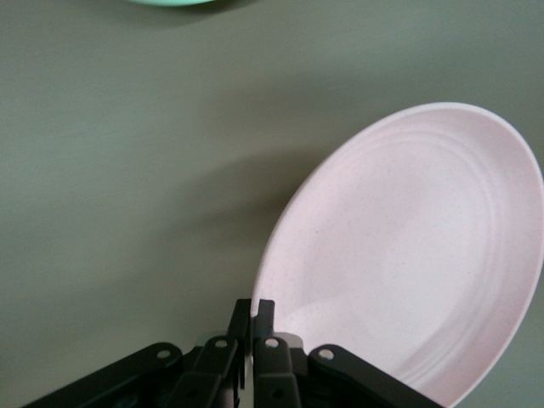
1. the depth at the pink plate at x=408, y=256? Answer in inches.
7.8 inches
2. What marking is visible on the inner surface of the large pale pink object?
Faint concentric rings.
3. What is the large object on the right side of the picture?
A pale pink plate.
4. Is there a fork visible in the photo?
No, there is not.
